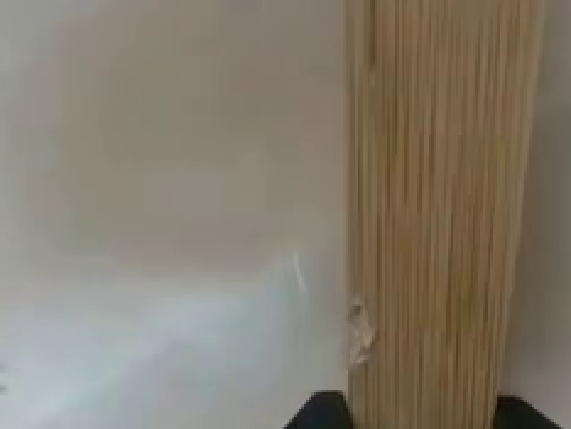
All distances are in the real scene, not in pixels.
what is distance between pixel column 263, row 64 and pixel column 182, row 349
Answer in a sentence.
The direct distance between pixel column 263, row 64 and pixel column 182, row 349 works out to 4.8 cm.
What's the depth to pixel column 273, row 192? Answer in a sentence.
Pixel column 273, row 192 lies at roughly 12.1 cm from the camera.
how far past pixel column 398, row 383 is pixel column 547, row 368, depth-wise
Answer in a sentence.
Compared with pixel column 398, row 383, pixel column 547, row 368 is farther from the lens by 2.9 cm.
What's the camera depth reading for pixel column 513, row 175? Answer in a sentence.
In camera coordinates, pixel column 513, row 175 has a depth of 8.5 cm.
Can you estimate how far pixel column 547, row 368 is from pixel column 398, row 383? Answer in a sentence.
Between pixel column 398, row 383 and pixel column 547, row 368, the distance is 4.0 cm.
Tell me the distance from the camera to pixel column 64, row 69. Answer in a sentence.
As far as I can tell, pixel column 64, row 69 is 12.1 cm from the camera.
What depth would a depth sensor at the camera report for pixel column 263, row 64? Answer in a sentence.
The camera sees pixel column 263, row 64 at a depth of 11.6 cm.
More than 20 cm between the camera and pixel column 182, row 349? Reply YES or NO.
NO
